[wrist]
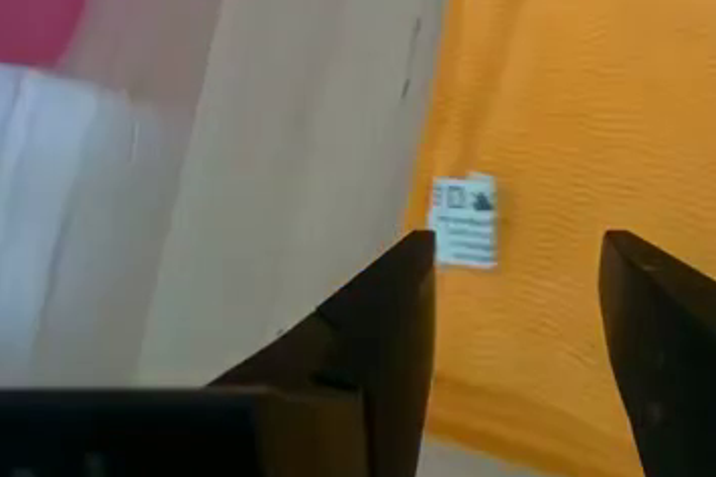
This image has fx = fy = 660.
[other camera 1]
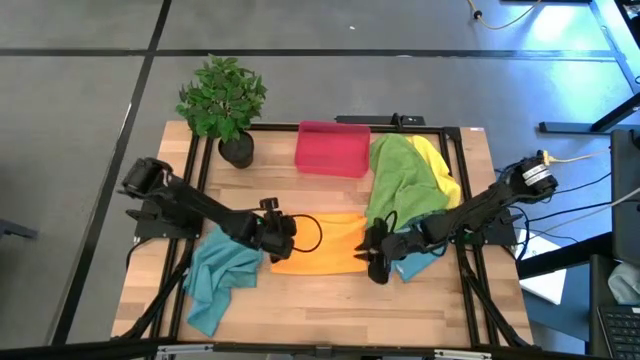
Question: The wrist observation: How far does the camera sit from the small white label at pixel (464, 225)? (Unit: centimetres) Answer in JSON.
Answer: {"value_cm": 16.3}

